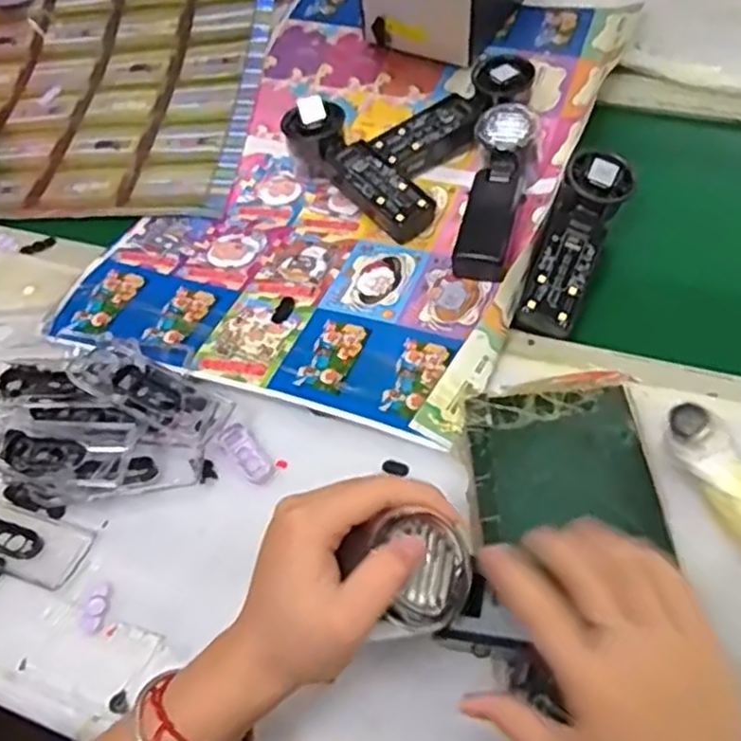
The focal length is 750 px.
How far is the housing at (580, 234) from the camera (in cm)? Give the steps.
Edges: (612, 154), (533, 334)
Physical span ≈ 15.4 cm
Span in pixels = √((612 − 533)² + (334 − 154)²) = 197 px
Depth = focal length × physical span / span in pixels = 750 × 15.4 / 197 = 58.6 cm
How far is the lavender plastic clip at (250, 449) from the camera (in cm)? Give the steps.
Edges: (225, 426), (268, 481)
Physical span ≈ 4.7 cm
Span in pixels = √((268 − 225)² + (481 − 426)²) = 70 px
Depth = focal length × physical span / span in pixels = 750 × 4.7 / 70 = 50.4 cm
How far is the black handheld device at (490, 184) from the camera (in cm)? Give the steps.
Edges: (514, 103), (481, 281)
Physical span ≈ 15.2 cm
Span in pixels = √((514 − 481)² + (281 − 103)²) = 181 px
Depth = focal length × physical span / span in pixels = 750 × 15.2 / 181 = 63.0 cm
